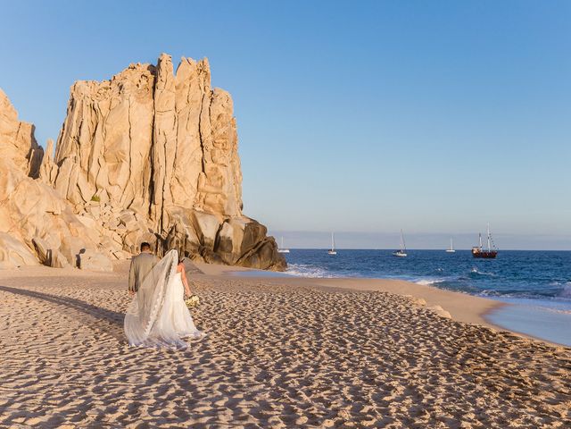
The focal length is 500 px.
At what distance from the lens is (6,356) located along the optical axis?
9.74 m

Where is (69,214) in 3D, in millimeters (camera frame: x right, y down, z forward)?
(-18780, 39, 43656)

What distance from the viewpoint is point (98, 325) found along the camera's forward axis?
44.9 ft

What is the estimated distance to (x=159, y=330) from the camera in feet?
37.7

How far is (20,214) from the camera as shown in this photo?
38562mm

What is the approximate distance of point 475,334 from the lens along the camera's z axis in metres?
13.6

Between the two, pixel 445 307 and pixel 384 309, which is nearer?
pixel 384 309

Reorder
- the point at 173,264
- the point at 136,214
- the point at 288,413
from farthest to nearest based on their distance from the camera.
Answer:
the point at 136,214, the point at 173,264, the point at 288,413

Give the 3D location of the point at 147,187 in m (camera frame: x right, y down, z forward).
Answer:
(-17.75, -3.50, 64.75)

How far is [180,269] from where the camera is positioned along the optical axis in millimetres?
12328

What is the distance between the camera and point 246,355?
10.5 m

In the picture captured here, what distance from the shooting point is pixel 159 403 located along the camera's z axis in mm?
6957

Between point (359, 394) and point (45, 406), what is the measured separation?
14.6 ft

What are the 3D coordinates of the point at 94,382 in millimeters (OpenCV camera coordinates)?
(-3028, 2661, 7957)

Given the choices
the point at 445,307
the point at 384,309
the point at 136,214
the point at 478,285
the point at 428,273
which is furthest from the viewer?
the point at 428,273

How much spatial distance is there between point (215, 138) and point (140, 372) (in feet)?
210

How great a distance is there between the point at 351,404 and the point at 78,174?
192ft

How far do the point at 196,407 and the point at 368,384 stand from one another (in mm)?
3000

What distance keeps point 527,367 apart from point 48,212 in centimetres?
3917

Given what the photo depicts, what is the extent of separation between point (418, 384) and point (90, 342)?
23.9 feet

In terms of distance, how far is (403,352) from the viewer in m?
10.9

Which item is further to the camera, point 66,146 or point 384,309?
point 66,146

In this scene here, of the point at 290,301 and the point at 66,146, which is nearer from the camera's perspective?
the point at 290,301
